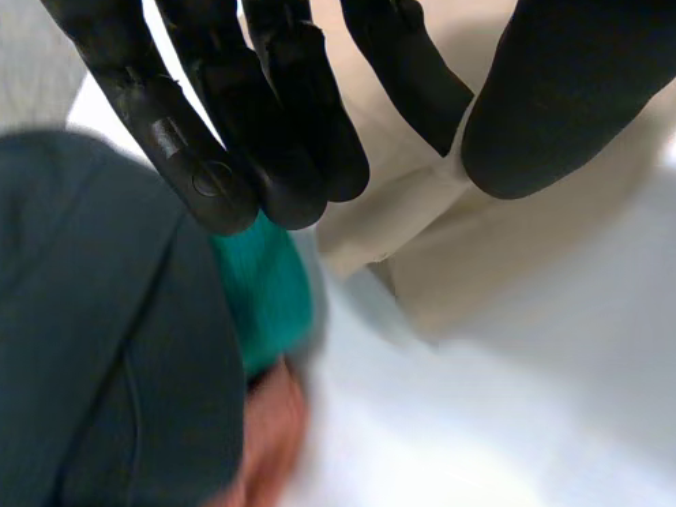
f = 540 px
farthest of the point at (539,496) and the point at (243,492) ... the point at (243,492)
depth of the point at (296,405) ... 20.1 cm
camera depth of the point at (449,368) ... 17.7 cm
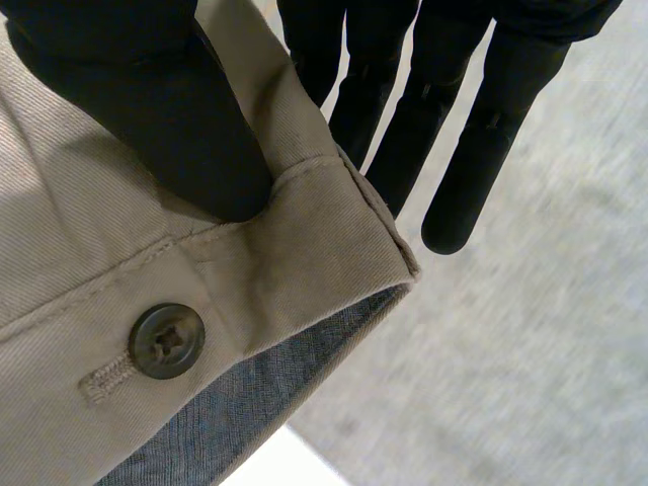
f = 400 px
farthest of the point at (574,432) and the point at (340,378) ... the point at (340,378)
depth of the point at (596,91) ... 53.3 cm
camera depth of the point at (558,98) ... 54.9 cm
